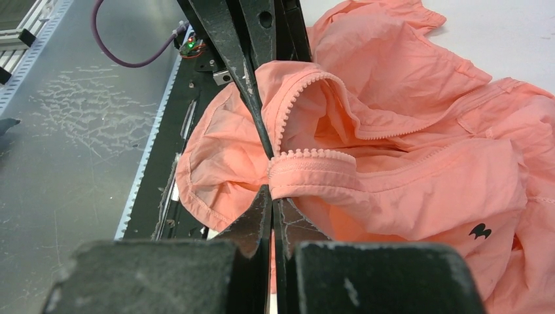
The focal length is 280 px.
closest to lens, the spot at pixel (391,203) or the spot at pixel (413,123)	the spot at pixel (391,203)
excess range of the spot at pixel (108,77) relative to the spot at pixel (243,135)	14.5 centimetres
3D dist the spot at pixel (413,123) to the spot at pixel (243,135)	21.2 centimetres
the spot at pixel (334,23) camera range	32.2 centimetres
